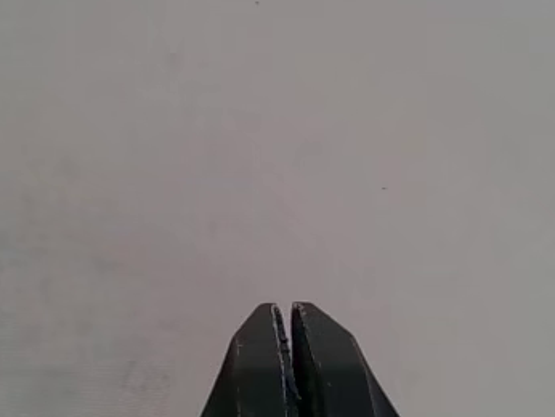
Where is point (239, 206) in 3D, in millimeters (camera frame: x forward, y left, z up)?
(196, 12, 1)

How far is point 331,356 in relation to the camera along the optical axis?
0.268ft

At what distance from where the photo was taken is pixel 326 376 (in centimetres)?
7.8

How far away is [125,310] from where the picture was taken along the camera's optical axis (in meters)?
0.169

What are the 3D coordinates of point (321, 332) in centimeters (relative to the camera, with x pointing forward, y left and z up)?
(8.8, -0.6, -1.7)

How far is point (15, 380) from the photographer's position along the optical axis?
5.94 inches

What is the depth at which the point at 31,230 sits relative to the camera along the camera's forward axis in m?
0.170

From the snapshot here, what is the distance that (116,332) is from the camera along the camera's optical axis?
0.543 ft

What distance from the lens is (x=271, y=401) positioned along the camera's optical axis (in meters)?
0.074

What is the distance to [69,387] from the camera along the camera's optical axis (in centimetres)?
15.5

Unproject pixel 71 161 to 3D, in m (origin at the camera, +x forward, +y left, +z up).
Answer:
(0.184, 0.061, 0.014)

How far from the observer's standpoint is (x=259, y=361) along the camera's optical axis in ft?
0.262
